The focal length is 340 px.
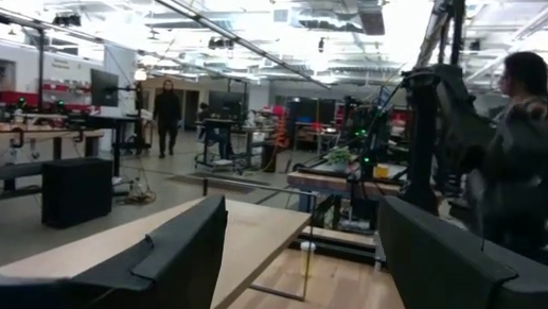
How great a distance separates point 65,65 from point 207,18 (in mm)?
1913

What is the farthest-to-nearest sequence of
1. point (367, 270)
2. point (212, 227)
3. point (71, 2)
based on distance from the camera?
1. point (71, 2)
2. point (367, 270)
3. point (212, 227)

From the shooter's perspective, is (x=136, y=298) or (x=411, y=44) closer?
(x=136, y=298)

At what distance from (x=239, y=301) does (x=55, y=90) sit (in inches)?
167.53

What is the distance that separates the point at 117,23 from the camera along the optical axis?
4.768 m

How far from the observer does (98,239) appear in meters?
0.372

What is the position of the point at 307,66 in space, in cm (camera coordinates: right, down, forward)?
(47.9, -124.3, 484.5)

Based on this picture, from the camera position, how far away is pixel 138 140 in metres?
4.841

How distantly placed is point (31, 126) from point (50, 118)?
0.639 ft

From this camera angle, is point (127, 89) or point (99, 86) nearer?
point (99, 86)

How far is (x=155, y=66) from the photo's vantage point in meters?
4.921

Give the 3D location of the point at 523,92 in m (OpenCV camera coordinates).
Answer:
(0.384, -0.095, 0.519)

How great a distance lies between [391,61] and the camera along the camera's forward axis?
4748 mm

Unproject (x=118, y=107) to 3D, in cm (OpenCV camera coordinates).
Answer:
(-191.6, -57.3, 422.6)

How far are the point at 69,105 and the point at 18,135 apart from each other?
103.0cm

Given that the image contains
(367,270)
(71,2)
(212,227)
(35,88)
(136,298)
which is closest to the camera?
(136,298)

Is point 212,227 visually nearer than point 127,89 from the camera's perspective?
Yes

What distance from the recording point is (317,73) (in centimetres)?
485.8

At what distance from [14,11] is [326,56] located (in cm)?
402.4

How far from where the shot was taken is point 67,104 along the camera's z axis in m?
3.954

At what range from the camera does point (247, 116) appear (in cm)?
496.5

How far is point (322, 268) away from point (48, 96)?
418.9 centimetres

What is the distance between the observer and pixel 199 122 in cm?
497.8
